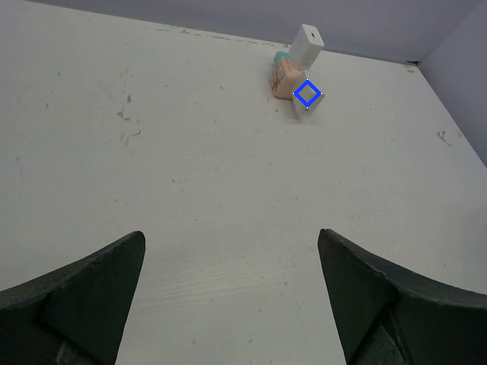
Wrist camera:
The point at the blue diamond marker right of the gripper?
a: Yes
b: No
a
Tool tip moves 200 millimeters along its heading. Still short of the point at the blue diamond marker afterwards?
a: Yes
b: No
a
